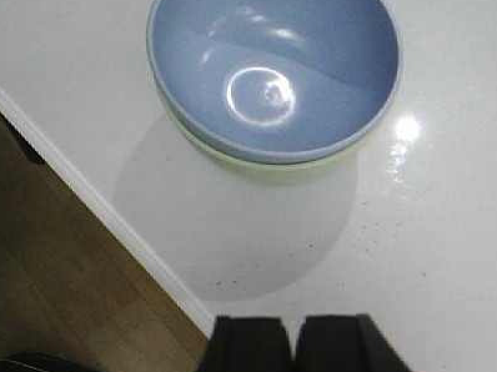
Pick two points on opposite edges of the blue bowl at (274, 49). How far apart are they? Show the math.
Real size ≈ 13.3 cm
Edges: (149, 52), (398, 52)
Size in the image = 398 - 149 = 249 px
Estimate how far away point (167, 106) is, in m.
0.32
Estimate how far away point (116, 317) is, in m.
1.10
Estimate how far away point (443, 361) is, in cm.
32.9
